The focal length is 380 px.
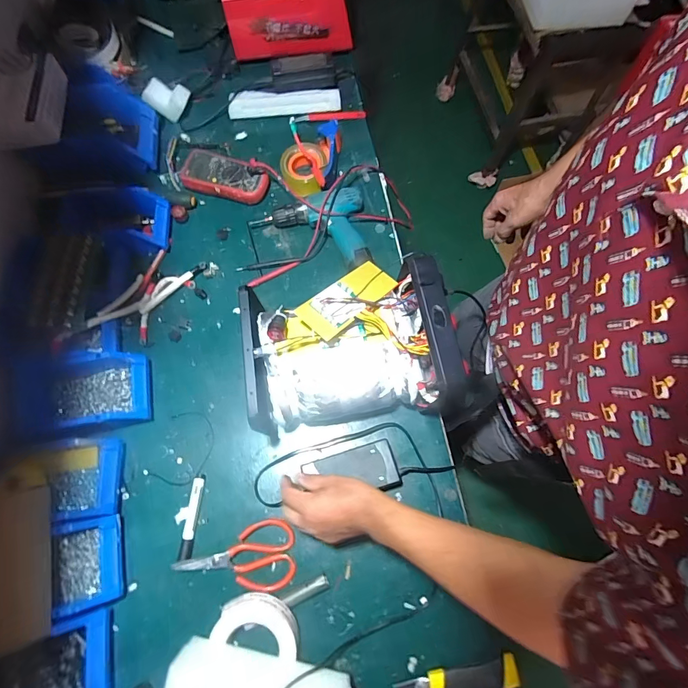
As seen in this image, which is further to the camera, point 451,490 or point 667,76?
point 451,490

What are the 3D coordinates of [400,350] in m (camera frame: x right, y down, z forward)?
(0.088, 0.011, 0.600)

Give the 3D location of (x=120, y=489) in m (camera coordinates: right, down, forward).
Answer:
(-0.365, 0.236, 0.625)

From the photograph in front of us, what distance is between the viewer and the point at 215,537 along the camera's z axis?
606 millimetres

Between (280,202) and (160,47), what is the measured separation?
55.7 cm

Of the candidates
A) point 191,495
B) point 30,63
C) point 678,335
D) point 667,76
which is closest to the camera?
point 678,335

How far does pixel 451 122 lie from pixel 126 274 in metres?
2.001

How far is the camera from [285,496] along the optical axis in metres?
0.513

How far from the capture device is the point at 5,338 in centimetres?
61.2

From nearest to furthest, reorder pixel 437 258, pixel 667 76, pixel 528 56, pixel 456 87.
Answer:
pixel 667 76 → pixel 437 258 → pixel 528 56 → pixel 456 87

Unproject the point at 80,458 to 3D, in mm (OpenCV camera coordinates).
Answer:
(-436, 189, 635)

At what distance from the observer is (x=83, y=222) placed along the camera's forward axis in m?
0.766

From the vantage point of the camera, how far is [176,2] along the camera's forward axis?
1.057 m

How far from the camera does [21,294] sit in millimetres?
625

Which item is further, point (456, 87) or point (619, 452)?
point (456, 87)

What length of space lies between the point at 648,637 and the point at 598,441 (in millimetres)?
114

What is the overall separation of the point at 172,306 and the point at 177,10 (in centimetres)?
89.7

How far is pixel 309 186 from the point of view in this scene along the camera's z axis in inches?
31.20

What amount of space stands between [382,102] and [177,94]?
1.505 meters

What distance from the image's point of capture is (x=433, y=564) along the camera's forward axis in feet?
1.335

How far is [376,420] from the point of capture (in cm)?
67.1

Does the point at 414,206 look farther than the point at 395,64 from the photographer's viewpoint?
No

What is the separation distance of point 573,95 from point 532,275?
1.991 meters
